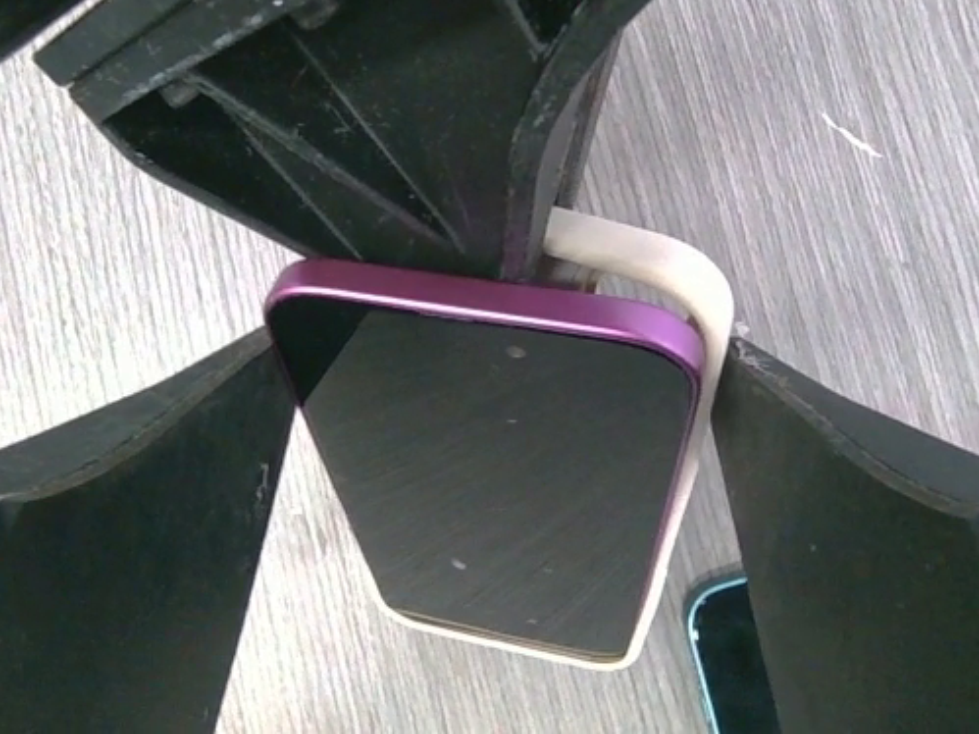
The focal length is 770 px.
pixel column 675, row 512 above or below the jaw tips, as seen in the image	below
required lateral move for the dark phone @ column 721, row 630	right
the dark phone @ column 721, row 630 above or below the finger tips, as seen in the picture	below
